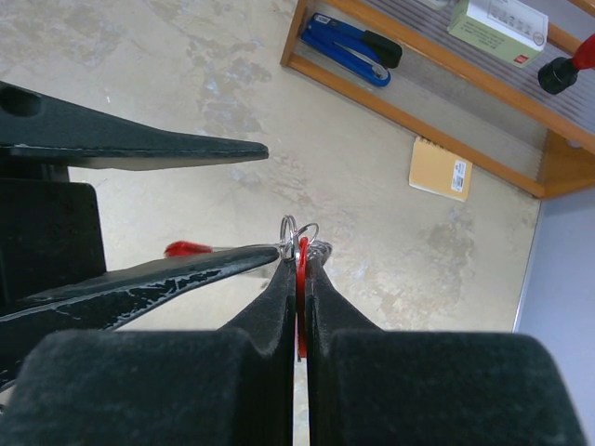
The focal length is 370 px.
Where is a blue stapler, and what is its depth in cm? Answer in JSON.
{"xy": [366, 53], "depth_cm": 54.2}
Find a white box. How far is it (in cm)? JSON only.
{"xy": [505, 28], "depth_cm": 42.3}
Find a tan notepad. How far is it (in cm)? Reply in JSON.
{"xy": [439, 172], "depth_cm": 57.9}
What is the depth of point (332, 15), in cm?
54.8
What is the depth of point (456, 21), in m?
0.429
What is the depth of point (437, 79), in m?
0.619
